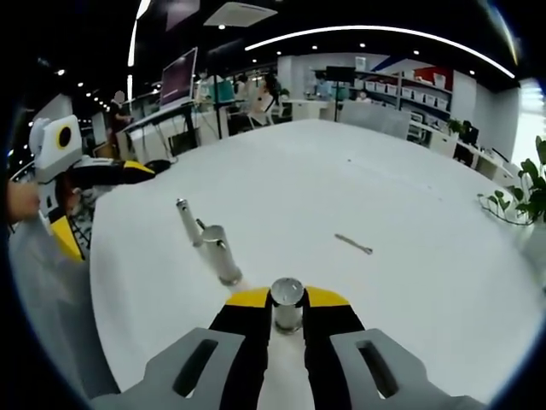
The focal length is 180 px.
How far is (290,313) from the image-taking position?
0.342ft

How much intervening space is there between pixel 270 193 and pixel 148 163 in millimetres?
391

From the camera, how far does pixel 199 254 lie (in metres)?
0.198

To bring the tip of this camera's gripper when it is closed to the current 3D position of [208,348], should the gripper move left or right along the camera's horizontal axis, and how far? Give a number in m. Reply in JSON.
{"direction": "left", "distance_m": 0.031}

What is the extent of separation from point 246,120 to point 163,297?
2.399 m

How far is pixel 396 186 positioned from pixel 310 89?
18.994 ft

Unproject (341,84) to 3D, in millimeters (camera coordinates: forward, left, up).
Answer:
(4039, -1692, 3487)

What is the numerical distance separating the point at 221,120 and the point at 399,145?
1.940 metres

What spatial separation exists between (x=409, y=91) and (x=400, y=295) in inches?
204.82

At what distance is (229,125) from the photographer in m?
2.108

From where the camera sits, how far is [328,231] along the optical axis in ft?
0.752

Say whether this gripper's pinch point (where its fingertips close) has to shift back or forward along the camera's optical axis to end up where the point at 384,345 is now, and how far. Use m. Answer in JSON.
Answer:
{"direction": "back", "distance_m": 0.083}

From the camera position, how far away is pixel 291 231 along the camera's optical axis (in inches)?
9.09

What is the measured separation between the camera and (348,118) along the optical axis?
3.115 feet

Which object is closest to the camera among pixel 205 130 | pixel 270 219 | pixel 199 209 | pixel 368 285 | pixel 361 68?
pixel 368 285

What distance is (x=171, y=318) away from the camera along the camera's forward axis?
129 mm

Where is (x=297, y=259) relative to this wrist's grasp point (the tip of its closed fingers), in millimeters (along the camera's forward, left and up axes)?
(69, -13, 6)

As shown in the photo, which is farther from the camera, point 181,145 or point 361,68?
point 361,68

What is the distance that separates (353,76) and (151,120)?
3828 millimetres

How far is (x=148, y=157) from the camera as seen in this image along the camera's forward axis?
1.586 m

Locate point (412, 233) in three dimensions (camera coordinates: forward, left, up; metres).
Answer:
(0.213, -0.192, -0.037)

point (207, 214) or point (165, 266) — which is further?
point (207, 214)

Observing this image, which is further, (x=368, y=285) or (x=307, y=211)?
(x=307, y=211)

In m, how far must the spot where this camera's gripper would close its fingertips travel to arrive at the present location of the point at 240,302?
0.049

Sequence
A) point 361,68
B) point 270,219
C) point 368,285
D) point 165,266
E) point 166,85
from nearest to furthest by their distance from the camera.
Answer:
point 368,285
point 165,266
point 270,219
point 166,85
point 361,68

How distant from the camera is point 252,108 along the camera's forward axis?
2.081 m

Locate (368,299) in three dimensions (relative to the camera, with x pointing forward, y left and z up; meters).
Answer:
(0.147, -0.085, -0.089)
